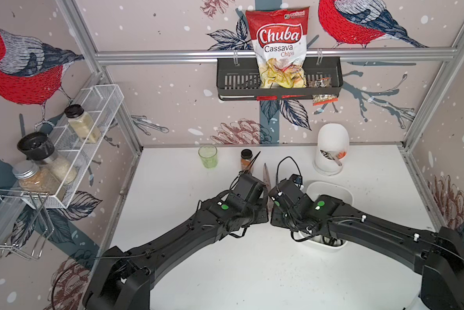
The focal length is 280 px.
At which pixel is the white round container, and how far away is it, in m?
(334, 137), 1.074 m
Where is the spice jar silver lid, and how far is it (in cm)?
(48, 184), 63.5 cm
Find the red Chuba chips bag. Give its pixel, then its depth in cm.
(279, 39), 82.6 cm
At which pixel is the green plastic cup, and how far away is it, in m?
(208, 154), 1.134 m
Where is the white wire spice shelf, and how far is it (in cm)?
(87, 117), 75.9 cm
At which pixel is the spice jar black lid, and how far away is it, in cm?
(79, 119), 74.2 cm
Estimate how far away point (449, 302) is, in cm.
44.2
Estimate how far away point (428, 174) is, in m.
1.15
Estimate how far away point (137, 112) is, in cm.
115.0
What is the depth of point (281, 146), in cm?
127.9
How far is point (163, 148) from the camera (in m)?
1.26
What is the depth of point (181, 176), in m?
1.15
